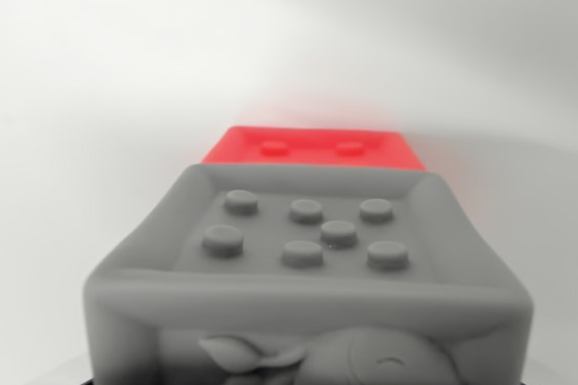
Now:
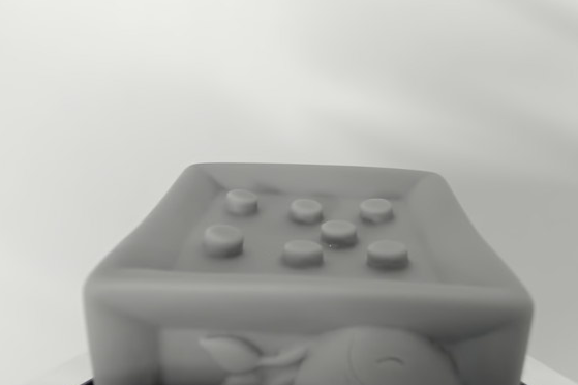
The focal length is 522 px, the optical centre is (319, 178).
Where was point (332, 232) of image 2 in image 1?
moved
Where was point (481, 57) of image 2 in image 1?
out of view
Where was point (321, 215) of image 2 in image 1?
moved
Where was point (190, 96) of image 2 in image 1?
out of view
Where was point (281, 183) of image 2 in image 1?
moved
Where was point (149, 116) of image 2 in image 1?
out of view
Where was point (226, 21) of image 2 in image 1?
out of view
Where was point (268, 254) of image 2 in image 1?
moved
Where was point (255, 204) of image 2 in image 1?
moved
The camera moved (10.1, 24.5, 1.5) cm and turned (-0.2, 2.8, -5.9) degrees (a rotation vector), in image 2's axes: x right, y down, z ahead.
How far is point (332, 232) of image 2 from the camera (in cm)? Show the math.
Same point in image 1: it moved, so can't triangulate
Estimated depth ≈ 8.3 cm
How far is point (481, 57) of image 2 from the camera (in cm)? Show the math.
Same point in image 1: out of view, so can't triangulate
Estimated depth ≈ 21.2 cm
